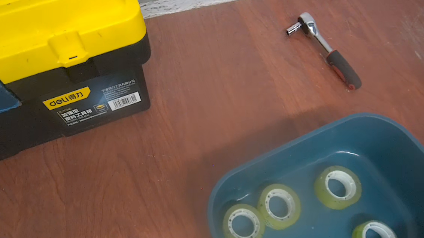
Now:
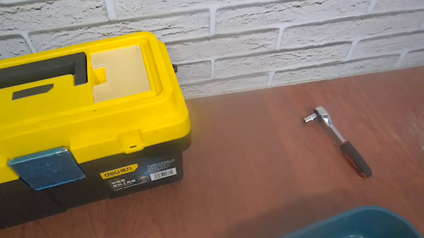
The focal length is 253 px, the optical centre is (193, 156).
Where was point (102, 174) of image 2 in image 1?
[46, 103]
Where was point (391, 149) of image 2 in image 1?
[382, 58]
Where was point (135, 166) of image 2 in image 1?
[87, 91]
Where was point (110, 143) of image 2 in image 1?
[40, 53]
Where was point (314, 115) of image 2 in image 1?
[298, 24]
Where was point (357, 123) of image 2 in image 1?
[345, 32]
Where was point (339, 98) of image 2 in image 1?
[327, 5]
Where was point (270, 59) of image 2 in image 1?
out of view
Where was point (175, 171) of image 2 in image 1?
[138, 96]
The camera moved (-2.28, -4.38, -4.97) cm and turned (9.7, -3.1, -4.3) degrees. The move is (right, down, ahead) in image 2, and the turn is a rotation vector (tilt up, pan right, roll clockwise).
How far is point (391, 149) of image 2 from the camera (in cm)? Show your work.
In image 1: (382, 58)
Lens distortion: small, but non-square pixels can throw off triangulation
Depth by eye ~ 46.1 cm
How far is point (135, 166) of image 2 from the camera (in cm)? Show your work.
In image 1: (87, 91)
Lens distortion: small, but non-square pixels can throw off triangulation
Depth by eye ~ 36.6 cm
